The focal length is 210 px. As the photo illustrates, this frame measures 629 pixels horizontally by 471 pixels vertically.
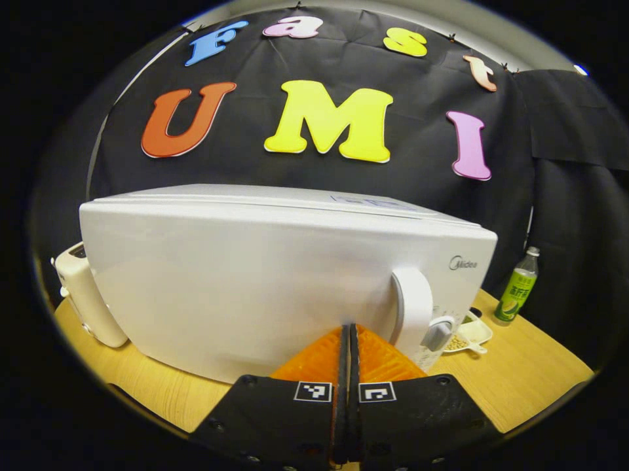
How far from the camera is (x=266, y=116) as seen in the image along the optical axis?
1.540 feet

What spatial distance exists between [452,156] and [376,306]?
596 millimetres

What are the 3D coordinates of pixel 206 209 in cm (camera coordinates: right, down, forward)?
(-6.3, -1.7, 10.9)

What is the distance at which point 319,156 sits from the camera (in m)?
0.497

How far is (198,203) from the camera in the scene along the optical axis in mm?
119

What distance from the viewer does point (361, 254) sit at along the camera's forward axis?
0.116 metres

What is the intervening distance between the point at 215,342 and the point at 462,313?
0.211 meters

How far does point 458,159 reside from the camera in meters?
0.476

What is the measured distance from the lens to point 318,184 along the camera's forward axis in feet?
1.672

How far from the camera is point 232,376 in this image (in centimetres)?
15.1

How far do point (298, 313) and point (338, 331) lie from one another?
0.098 ft

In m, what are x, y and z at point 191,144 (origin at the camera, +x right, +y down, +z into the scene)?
(-0.354, -0.280, 0.455)

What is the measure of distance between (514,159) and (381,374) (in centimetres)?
88.0

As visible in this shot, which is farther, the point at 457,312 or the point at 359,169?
the point at 359,169

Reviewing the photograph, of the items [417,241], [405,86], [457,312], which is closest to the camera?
[417,241]

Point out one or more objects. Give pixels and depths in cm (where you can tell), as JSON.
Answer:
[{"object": "white microwave", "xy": [251, 275], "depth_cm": 11.7}, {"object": "small cream appliance", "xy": [84, 294]}, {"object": "green bottle", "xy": [516, 288], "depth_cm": 25.0}]

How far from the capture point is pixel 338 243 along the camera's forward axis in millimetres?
113

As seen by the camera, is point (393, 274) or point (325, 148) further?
point (325, 148)
